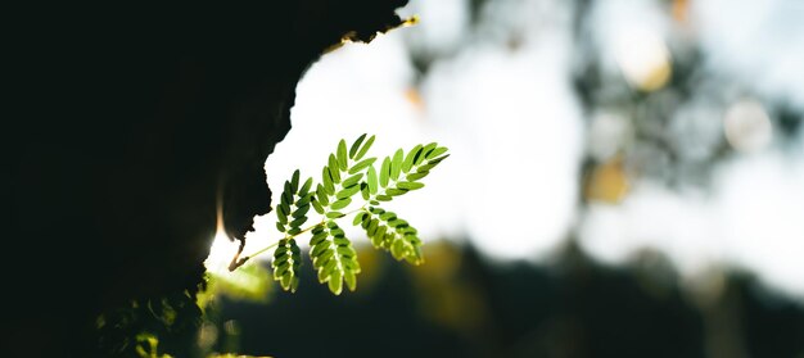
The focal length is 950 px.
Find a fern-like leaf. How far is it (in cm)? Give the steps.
Location: (334, 257)
Endpoints: (321, 225), (349, 290)
Size in pixels = √((349 − 321)² + (290 − 225)²) = 71 px
True size ≈ 3.0 cm
Distance = focal length × true size ÷ size in pixels = 950 × 3.0 ÷ 71 = 40.1 cm
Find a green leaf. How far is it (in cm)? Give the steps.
Location: (287, 264)
Endpoints: (287, 239), (287, 290)
Size in pixels = 290 − 239 = 51 px
True size ≈ 2.2 cm
Distance = focal length × true size ÷ size in pixels = 950 × 2.2 ÷ 51 = 41.0 cm
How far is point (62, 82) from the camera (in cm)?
29.2
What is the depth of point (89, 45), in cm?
29.4
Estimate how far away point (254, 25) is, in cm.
32.2
